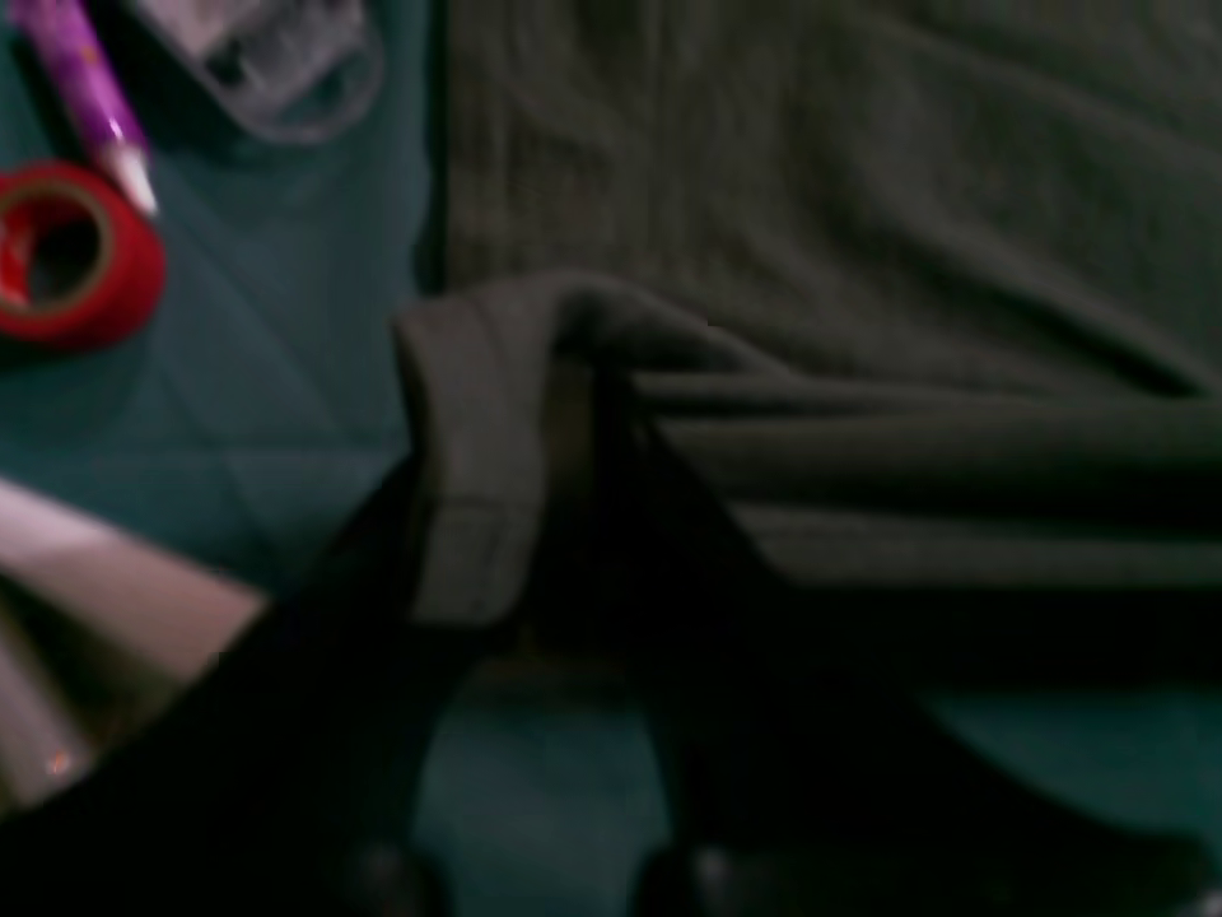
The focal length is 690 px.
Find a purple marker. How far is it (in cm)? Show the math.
Location: (87, 97)
Edge pixels: (66, 116), (120, 85)
Size in the image = sqrt((120 - 66)^2 + (116 - 85)^2) = 62 px
True size ≈ 1.7 cm
Depth = focal length * true size / size in the image = 690 * 1.7 / 62 = 18.9 cm
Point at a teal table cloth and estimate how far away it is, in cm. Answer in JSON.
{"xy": [289, 383], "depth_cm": 18.7}
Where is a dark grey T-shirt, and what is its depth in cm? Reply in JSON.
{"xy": [876, 254], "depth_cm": 18.9}
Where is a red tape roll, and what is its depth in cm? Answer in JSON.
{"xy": [56, 254], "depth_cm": 19.4}
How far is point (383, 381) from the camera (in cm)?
18.7
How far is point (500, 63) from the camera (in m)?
0.20
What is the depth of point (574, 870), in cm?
16.3
